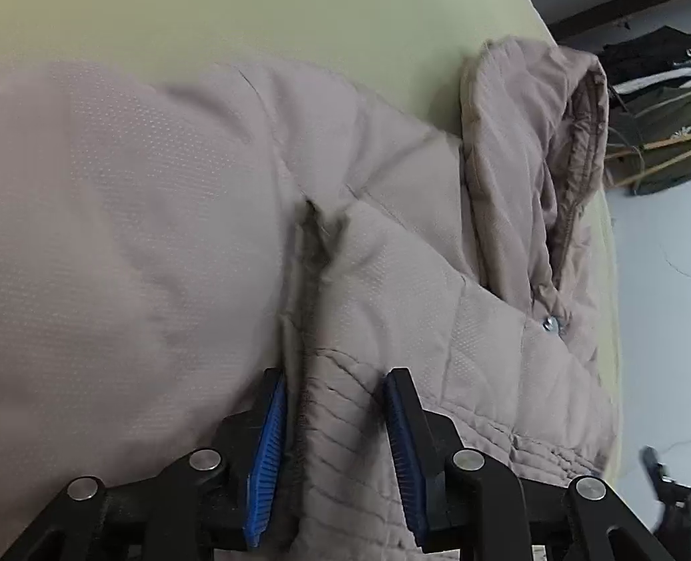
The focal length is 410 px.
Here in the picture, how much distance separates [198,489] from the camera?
6.8 cm

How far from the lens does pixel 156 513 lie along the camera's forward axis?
60mm

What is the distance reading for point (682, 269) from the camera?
149.6cm

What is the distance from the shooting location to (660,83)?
151.0 cm

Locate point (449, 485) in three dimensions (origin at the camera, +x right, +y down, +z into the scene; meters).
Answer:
(0.021, 0.041, 0.075)

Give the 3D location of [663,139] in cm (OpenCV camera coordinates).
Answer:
(161.8, -72.2, 154.7)

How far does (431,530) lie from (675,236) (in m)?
2.27

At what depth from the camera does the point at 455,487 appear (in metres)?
0.07

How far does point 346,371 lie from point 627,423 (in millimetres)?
1869

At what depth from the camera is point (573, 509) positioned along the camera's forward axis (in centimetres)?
6.1

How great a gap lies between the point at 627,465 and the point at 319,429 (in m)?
1.84

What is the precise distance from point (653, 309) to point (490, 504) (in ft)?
6.75

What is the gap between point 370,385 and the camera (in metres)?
0.11

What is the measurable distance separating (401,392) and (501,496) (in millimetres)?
42

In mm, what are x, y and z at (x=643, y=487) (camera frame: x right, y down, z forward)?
(1207, 828, 1185)

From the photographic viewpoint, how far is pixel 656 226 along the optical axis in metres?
1.70

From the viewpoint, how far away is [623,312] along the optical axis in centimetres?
167.5

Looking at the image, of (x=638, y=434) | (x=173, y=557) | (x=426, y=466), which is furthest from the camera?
(x=638, y=434)

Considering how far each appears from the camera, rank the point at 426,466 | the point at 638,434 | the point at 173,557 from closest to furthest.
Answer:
the point at 173,557, the point at 426,466, the point at 638,434

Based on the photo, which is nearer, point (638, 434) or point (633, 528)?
point (633, 528)

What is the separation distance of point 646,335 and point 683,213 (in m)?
0.71

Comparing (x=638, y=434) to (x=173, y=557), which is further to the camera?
(x=638, y=434)

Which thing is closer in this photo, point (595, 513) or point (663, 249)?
point (595, 513)
